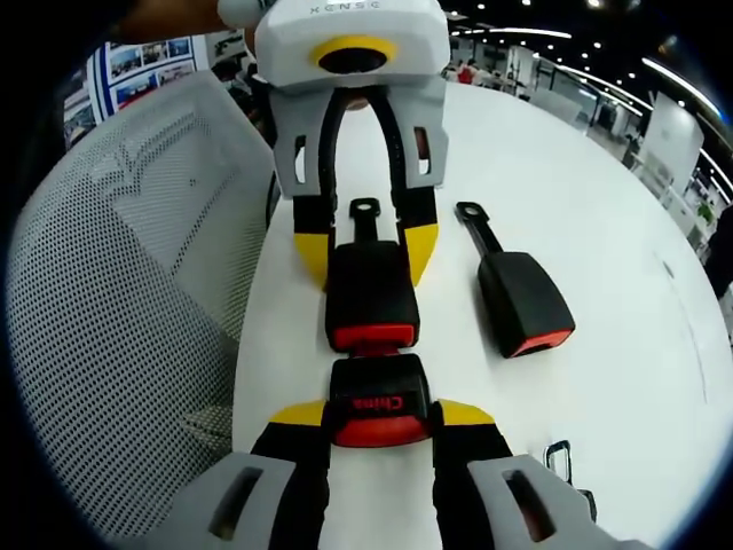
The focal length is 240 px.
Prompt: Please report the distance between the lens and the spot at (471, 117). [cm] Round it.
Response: It's about 48 cm away.

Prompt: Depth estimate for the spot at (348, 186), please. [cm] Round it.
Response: The camera is 26 cm from the spot at (348, 186).

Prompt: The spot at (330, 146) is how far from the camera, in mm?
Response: Maybe 124 mm.

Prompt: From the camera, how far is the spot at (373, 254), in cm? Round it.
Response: Depth: 16 cm.

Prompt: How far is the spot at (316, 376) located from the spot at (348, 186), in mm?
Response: Around 206 mm.

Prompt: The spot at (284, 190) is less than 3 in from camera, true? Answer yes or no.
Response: No.

